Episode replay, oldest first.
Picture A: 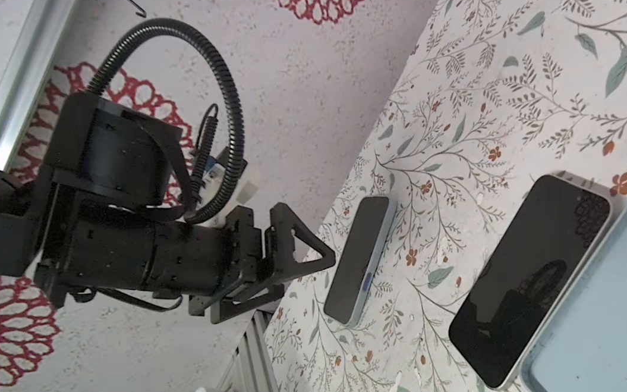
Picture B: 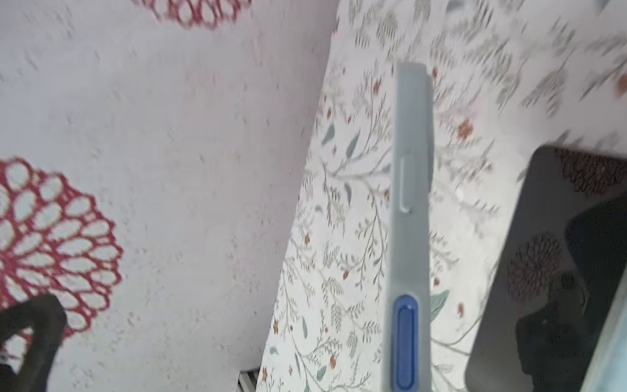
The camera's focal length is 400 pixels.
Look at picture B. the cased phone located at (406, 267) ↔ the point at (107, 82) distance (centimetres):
49.3
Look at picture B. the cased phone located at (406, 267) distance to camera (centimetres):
8.8
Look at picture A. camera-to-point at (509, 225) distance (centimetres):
30.5
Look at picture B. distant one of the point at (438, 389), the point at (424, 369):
point at (438, 389)
